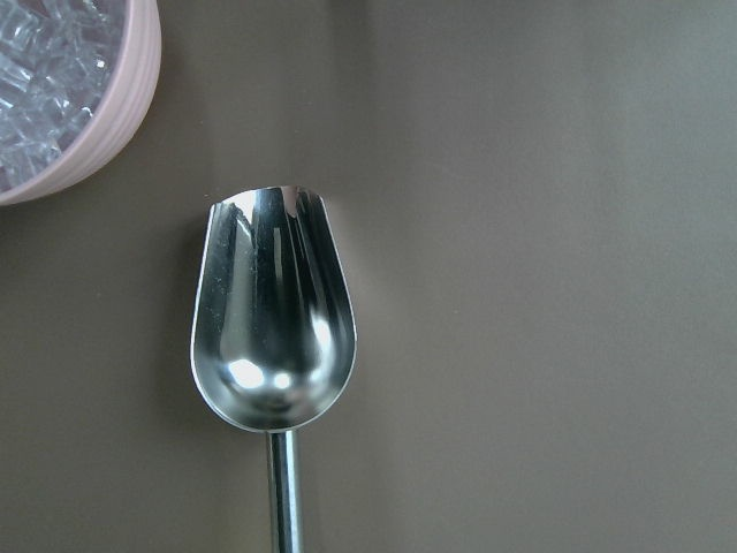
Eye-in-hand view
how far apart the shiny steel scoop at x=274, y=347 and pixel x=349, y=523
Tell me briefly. Close to 12.7 cm.
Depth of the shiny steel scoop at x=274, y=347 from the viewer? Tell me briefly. 32.6 cm or so.
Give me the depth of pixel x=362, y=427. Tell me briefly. It's 34.2 cm away.
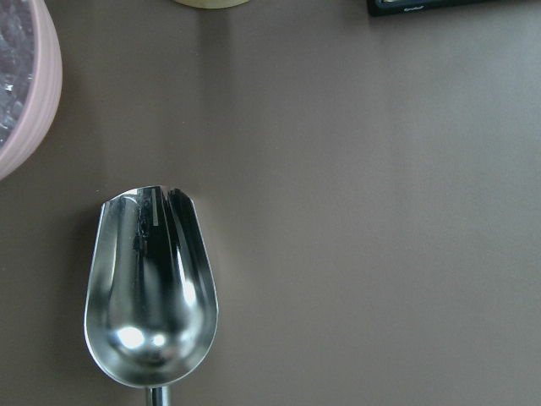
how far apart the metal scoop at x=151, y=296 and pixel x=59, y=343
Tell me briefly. Close to 9.3 cm.
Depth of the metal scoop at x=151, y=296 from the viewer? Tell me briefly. 30.6 cm or so.
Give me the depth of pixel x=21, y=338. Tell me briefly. It's 32.0 cm away.
